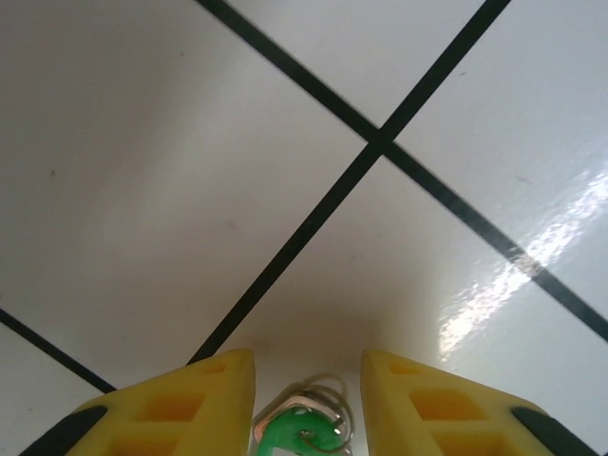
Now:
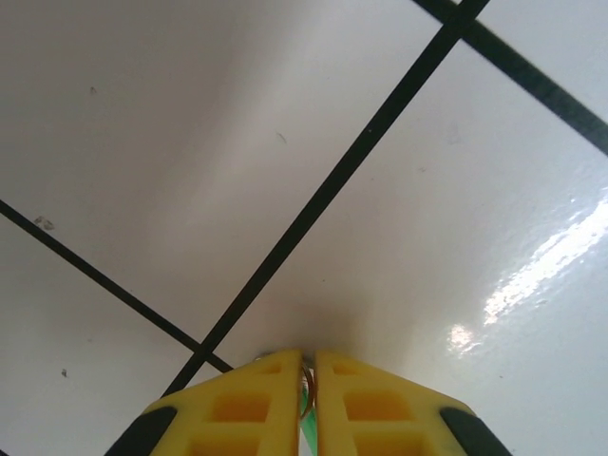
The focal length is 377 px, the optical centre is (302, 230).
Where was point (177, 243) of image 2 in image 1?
[129, 315]
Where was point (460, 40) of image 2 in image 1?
[381, 156]
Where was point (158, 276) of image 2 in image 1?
[108, 345]
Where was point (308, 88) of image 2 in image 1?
[255, 186]
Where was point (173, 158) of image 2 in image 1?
[129, 237]
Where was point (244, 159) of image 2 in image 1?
[196, 242]
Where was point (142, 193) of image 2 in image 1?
[97, 267]
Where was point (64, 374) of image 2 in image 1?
out of view
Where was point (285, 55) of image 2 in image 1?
[235, 157]
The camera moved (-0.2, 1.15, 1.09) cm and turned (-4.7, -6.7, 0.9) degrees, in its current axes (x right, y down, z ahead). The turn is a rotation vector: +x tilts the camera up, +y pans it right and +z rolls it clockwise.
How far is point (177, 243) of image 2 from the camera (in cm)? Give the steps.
Match in image 1: (129, 315)
Lens distortion: small
With the camera's turn undone = (129, 315) rotated by (4.7, 6.7, -0.9) degrees = (183, 282)
Disparity in y = 282 - 243 = 39 px
Pixels from centre = 282 - 230 = 52 px
Depth = (focal length · move down - pixels from centre · move ahead) / disparity = (377 · 1.15 - 52 · 1.09) / 39 = (433.55 - 56.68) / 39 = 376.87 / 39 = 9.7 cm
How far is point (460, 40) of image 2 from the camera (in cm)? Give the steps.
Match in image 1: (381, 156)
Lens distortion: small
With the camera's turn undone = (381, 156) rotated by (4.7, 6.7, -0.9) degrees = (429, 119)
Disparity in y = 119 - 40 = 79 px
Pixels from centre = 119 - 230 = -111 px
Depth = (focal length · move down - pixels from centre · move ahead) / disparity = (377 · 1.15 - (-111) · 1.09) / 79 = (433.55 - (-120.99)) / 79 = 554.54 / 79 = 7.0 cm
